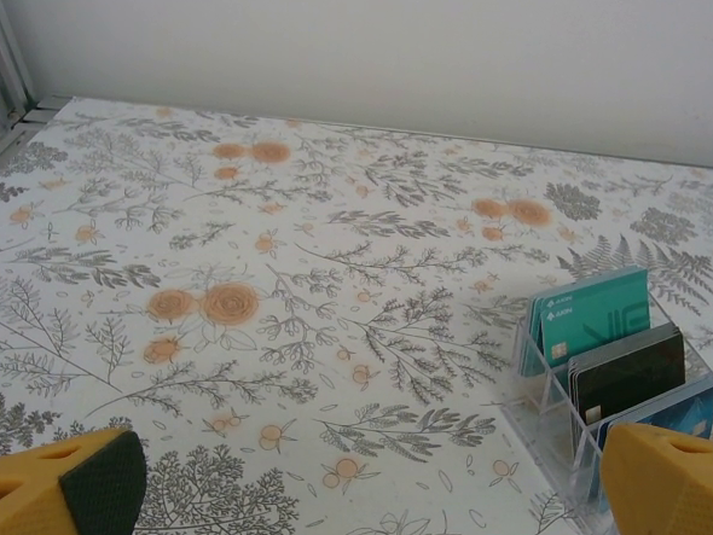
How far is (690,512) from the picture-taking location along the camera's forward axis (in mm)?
68

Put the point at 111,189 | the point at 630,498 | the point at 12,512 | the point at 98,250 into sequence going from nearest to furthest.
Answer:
the point at 12,512 < the point at 630,498 < the point at 98,250 < the point at 111,189

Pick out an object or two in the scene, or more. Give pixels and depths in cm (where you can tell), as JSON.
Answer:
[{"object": "blue card", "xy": [662, 418]}, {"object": "clear plastic slotted rack", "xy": [542, 406]}, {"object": "teal card", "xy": [590, 312], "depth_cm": 27.9}, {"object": "black card", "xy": [626, 372], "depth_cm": 26.4}]

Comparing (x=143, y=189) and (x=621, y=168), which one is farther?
(x=621, y=168)

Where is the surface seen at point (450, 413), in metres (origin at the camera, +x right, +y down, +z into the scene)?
(0.059, 0.092, 0.297)

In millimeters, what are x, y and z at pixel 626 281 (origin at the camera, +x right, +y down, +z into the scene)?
(166, 9, 289)

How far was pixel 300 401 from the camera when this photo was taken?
292mm

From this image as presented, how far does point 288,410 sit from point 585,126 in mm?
530

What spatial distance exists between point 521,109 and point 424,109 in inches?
4.72

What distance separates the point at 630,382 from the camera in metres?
0.27

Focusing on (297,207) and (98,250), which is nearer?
(98,250)

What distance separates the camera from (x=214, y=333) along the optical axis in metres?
0.32

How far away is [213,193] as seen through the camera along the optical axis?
42.9cm

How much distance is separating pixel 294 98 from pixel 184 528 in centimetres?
48.6

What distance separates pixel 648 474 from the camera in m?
0.08

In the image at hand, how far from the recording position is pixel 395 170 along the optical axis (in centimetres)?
48.6

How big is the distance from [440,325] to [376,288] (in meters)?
0.06

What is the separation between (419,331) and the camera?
34.1 cm
